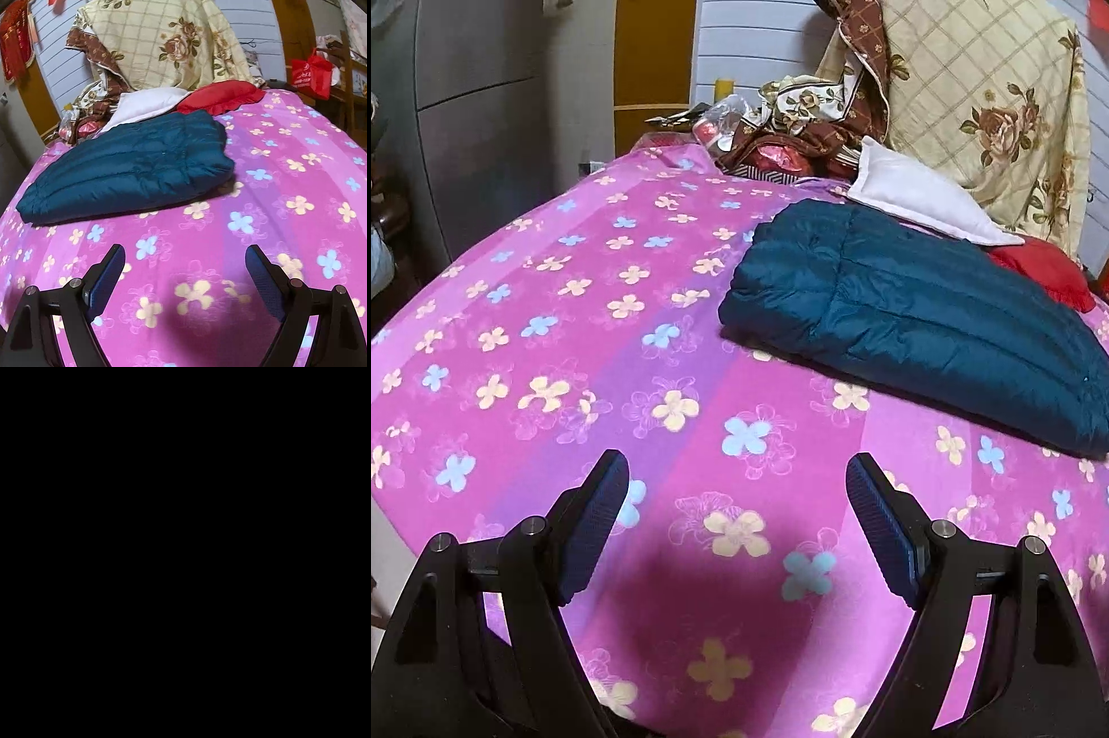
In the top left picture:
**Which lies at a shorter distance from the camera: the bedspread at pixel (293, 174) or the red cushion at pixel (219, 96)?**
bedspread

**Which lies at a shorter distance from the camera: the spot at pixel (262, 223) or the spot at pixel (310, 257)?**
spot at pixel (310, 257)

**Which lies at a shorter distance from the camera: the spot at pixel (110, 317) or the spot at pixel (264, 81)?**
spot at pixel (110, 317)

